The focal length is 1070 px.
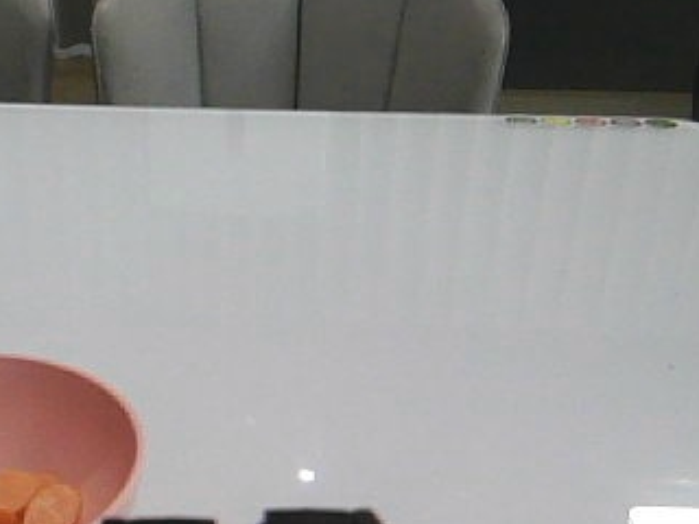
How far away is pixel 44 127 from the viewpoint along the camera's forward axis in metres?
0.841

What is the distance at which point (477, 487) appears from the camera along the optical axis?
0.443 metres

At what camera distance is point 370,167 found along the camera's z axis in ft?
2.592

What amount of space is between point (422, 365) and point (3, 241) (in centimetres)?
27.4

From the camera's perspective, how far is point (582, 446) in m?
0.478

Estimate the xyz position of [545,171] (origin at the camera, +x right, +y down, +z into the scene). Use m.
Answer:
(0.138, -0.064, 0.797)

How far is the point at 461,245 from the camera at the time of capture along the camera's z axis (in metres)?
0.668

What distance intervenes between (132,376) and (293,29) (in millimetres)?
867

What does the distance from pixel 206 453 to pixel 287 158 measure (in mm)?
382

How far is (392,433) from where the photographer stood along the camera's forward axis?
47.5 centimetres

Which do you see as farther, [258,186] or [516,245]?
[258,186]

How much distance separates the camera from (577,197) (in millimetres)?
751

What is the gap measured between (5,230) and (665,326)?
0.384m

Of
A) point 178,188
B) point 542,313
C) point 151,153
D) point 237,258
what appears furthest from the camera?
point 151,153

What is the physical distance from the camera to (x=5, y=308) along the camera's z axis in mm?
556

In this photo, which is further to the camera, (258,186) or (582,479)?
(258,186)

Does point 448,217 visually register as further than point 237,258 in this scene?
Yes

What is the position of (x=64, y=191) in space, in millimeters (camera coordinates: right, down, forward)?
(-193, -49, 716)

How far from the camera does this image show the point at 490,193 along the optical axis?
751mm

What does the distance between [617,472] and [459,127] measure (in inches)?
18.09

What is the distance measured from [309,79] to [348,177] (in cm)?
57.1

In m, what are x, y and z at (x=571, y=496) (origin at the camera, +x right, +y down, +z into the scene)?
(0.088, 0.094, 0.444)

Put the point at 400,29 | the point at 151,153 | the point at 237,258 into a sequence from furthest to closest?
1. the point at 400,29
2. the point at 151,153
3. the point at 237,258
